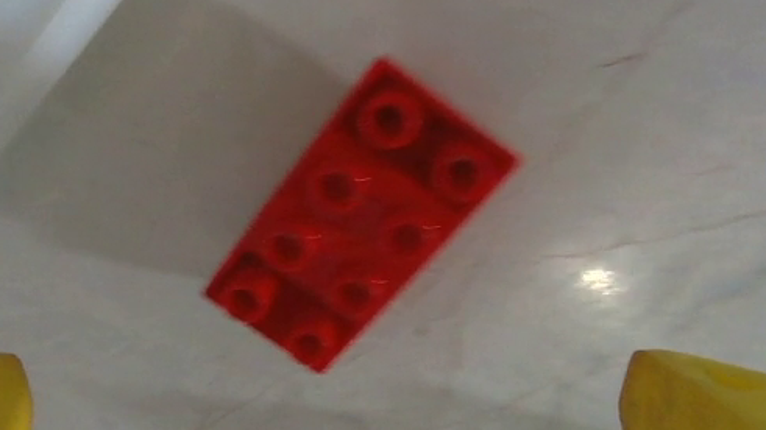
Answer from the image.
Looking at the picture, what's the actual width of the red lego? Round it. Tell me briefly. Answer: About 3 centimeters.
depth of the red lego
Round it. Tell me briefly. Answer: Estimated at 12 centimeters.
